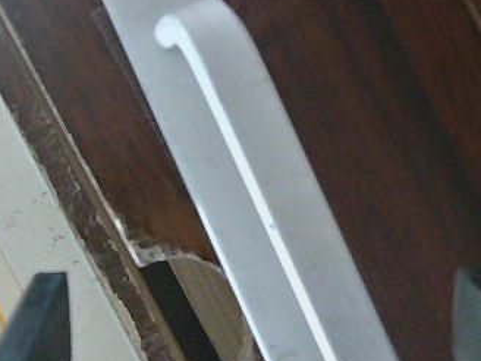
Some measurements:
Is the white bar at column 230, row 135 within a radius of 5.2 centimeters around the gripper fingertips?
Yes
